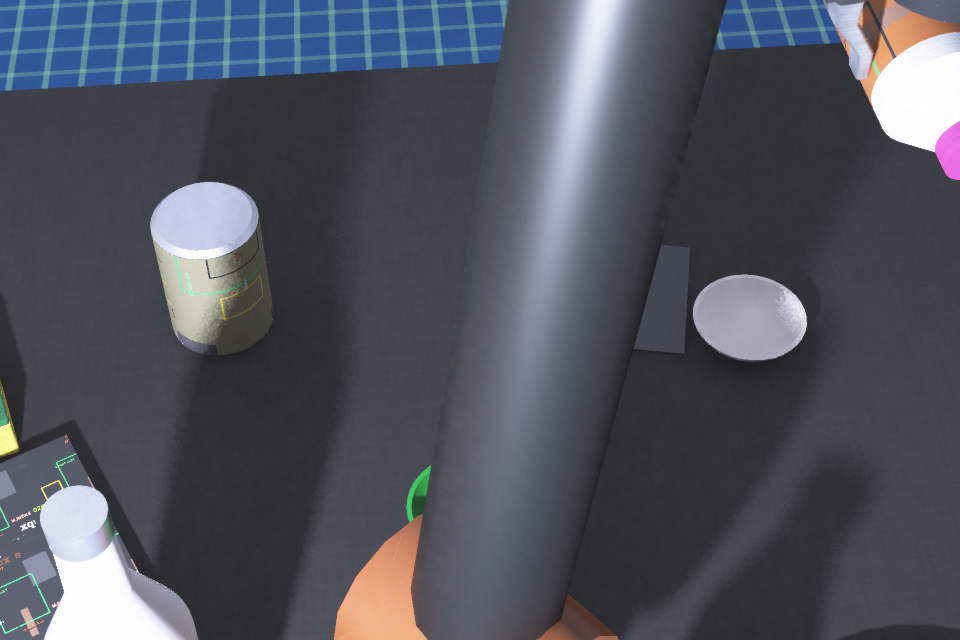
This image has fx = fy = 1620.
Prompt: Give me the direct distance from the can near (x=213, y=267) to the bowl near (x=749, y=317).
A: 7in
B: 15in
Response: B

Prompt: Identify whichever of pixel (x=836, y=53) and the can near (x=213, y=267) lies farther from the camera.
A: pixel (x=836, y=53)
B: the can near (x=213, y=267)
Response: A

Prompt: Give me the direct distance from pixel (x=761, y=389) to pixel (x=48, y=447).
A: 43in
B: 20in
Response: B

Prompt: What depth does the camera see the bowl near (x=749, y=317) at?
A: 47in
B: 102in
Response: A

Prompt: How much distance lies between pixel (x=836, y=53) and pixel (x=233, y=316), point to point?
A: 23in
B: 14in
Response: A

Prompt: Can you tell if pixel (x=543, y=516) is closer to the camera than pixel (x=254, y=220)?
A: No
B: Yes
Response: B

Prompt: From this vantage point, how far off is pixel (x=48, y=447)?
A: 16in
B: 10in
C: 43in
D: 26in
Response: C

